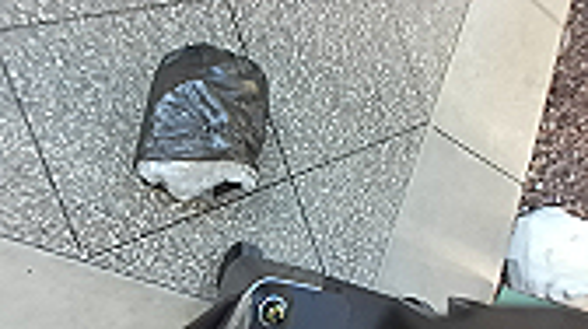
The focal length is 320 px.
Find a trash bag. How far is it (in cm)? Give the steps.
Pixel: (208, 113)
Edge pixels: (190, 196), (220, 49)
Span in the image = sqrt((220 - 190)**2 + (196 - 49)**2) = 150 px
Real span ~ 35.4 cm
Depth = focal length * real span / span in the image = 320 * 35.4 / 150 = 75.5 cm
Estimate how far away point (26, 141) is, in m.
0.727
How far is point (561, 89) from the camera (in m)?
1.480
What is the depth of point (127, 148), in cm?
79.5
